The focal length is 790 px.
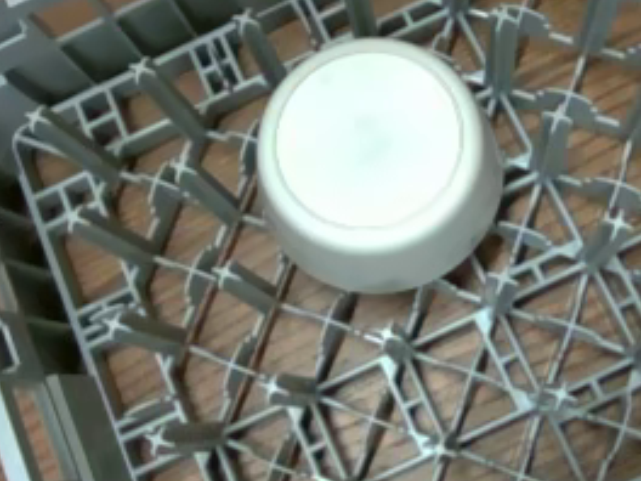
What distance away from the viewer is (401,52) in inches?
13.52

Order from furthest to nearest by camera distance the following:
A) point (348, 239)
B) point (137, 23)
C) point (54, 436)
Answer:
point (137, 23)
point (54, 436)
point (348, 239)

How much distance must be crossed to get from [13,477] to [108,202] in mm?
170

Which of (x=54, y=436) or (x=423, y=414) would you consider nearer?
(x=54, y=436)

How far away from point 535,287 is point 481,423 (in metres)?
0.07

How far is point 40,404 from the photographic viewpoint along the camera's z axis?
0.36m

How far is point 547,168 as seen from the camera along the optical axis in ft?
1.29

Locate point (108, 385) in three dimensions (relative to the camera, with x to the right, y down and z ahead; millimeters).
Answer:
(-111, 76, 422)

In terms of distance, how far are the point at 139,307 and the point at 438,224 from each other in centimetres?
18.1

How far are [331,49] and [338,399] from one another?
173 millimetres

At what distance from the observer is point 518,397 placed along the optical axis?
37.9cm

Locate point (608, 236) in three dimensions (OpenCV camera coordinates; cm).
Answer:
(14.1, -0.2, 37.4)

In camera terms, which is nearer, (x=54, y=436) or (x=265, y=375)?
(x=54, y=436)

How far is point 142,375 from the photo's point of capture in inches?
16.68

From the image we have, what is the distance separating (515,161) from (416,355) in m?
0.11

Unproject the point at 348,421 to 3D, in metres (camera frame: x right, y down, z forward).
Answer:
(0.015, 0.092, 0.397)

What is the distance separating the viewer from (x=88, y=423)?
390 millimetres

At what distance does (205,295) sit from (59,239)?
0.294 feet

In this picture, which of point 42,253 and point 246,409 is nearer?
point 246,409

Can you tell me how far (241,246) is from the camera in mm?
432

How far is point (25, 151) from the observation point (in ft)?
1.50

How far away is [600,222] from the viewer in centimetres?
37.8

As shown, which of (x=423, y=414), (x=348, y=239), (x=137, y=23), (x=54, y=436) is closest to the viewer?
(x=348, y=239)
